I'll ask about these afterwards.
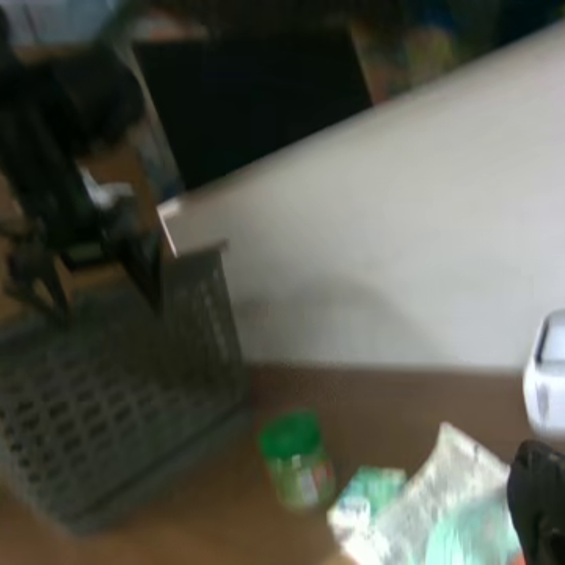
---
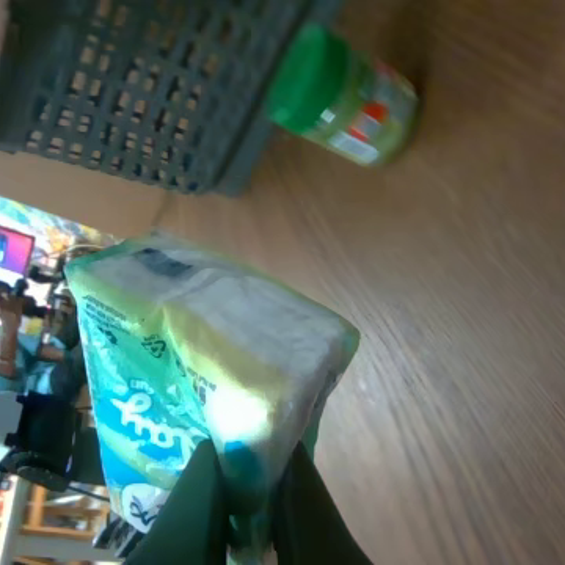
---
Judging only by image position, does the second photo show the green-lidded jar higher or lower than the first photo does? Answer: Higher.
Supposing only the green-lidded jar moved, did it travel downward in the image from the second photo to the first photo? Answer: Yes.
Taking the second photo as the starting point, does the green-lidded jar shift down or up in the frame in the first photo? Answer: Down.
